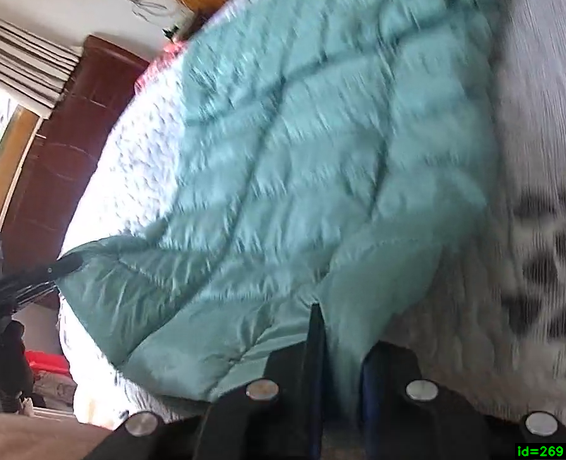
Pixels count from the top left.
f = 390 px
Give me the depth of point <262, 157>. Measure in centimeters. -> approximately 37.8 centimetres
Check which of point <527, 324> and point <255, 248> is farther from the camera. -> point <255, 248>
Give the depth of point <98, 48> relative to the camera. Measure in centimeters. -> approximately 261.9 centimetres
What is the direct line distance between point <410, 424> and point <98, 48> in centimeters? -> approximately 331.8 centimetres
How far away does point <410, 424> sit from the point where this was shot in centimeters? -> approximately 7.2 centimetres
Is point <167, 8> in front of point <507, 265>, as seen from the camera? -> no
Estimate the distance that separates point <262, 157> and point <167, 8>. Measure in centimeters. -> approximately 348.3 centimetres
